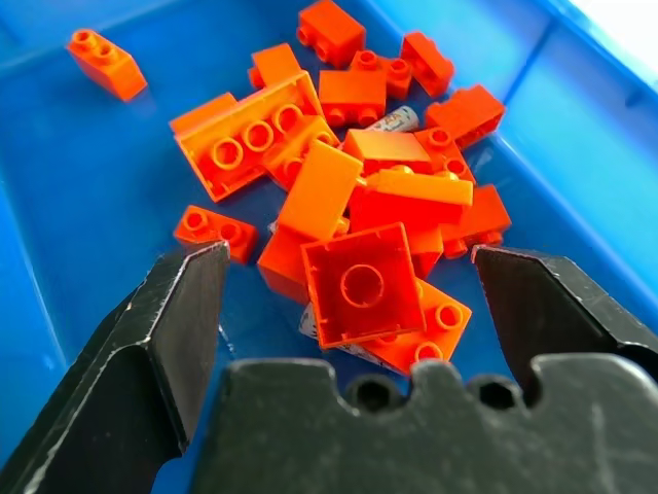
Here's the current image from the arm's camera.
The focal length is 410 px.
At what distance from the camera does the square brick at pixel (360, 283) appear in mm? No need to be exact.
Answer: 127 mm
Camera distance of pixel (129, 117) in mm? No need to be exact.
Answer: 193 mm
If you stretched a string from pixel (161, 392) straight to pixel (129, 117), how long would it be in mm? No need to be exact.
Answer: 170 mm
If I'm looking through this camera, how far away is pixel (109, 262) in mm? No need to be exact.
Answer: 165 mm
